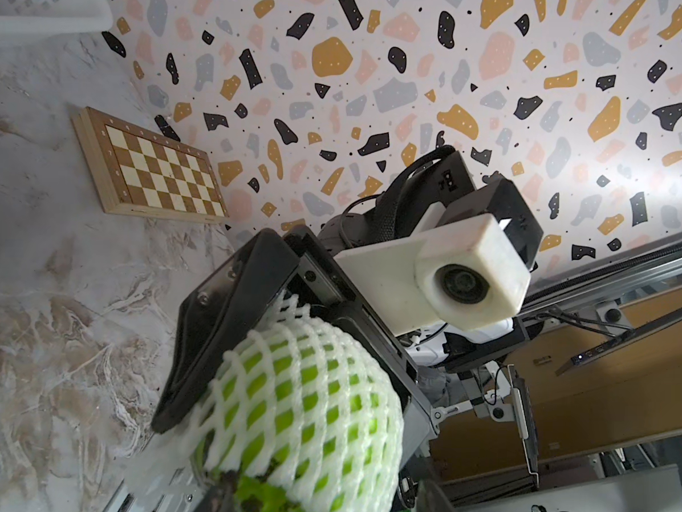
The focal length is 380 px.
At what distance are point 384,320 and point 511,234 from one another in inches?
2.89

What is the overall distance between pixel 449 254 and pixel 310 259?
2.65 inches

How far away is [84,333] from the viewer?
15.00 inches

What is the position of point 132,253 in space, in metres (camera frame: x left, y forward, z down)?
(0.267, 0.481, -0.001)

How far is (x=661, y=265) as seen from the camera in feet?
2.21

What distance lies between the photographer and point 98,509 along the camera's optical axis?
1.068 feet

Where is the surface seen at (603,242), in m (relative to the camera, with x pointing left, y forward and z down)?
(-0.474, 0.716, -0.020)

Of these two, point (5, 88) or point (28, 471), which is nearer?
point (28, 471)

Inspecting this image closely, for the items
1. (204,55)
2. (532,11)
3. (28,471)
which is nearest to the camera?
(28,471)

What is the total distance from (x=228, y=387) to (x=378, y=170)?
2.051 feet

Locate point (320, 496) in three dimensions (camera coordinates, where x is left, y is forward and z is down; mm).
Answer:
(6, 105, 64)

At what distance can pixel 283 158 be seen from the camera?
0.71 meters

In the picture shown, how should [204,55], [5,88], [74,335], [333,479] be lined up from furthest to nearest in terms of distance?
[204,55] > [5,88] > [74,335] > [333,479]

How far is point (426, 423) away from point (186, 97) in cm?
67.2

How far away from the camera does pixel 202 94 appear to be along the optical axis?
675 millimetres

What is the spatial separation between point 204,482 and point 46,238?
386 millimetres

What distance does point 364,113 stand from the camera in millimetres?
674

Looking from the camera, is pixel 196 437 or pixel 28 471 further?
pixel 28 471

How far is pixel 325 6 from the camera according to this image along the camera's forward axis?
62.4 centimetres

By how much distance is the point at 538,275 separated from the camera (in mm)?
749

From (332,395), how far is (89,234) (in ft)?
1.42

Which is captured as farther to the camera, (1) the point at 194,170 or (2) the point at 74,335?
(1) the point at 194,170

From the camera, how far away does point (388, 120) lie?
0.68 m
